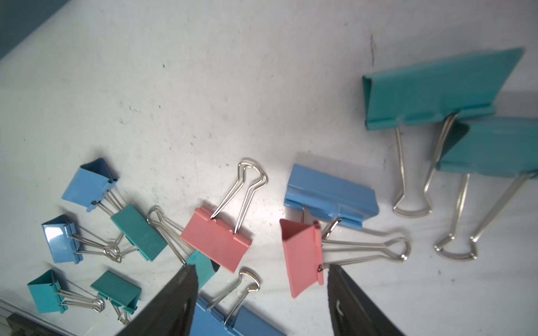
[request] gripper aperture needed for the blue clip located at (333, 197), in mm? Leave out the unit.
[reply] 27
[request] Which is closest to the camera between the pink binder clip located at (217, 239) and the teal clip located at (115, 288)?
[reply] pink binder clip
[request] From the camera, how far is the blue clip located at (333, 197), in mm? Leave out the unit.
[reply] 110
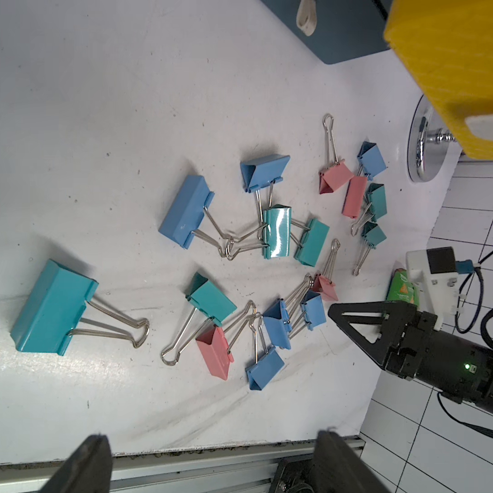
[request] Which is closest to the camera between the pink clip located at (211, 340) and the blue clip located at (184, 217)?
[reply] blue clip
